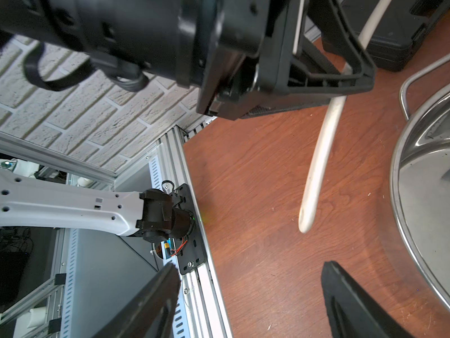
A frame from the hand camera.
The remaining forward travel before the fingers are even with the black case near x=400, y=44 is 34.1 centimetres.
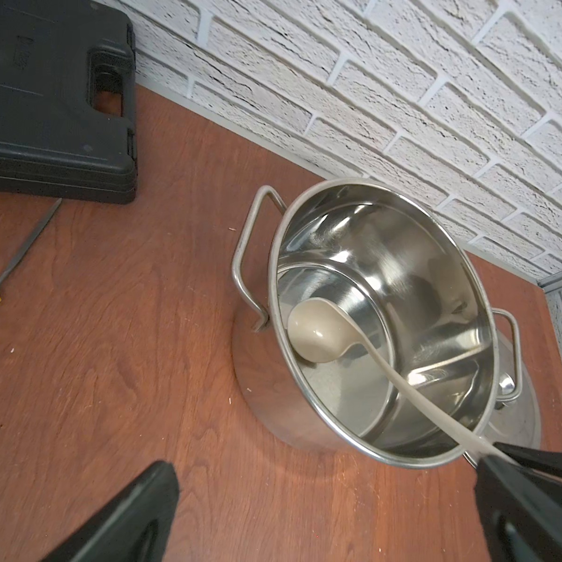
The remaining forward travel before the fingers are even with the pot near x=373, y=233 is 32.4 centimetres.
